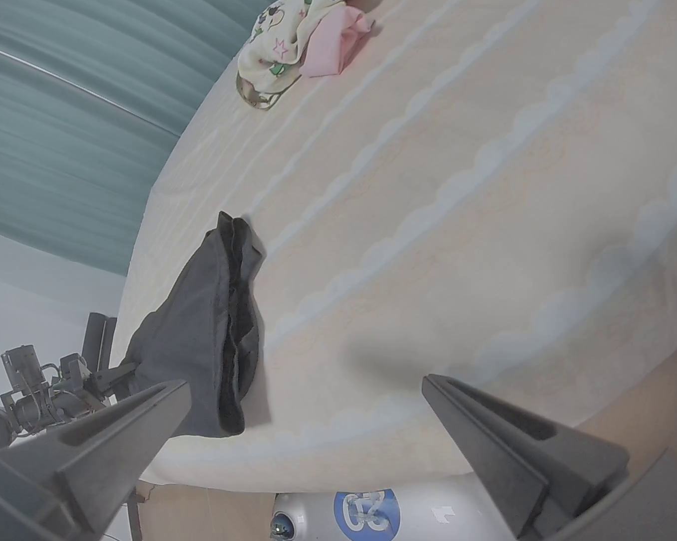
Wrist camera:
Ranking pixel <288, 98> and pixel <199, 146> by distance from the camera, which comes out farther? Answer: Pixel <199, 146> lies farther out.
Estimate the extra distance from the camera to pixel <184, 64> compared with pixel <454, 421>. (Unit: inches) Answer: 37.8in.
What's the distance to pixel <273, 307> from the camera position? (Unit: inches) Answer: That's 7.8in.
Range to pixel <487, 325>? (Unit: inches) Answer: Approximately 4.1in.
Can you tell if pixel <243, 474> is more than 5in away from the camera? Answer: Yes
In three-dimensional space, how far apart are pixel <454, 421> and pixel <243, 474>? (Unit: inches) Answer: Looks like 8.0in.
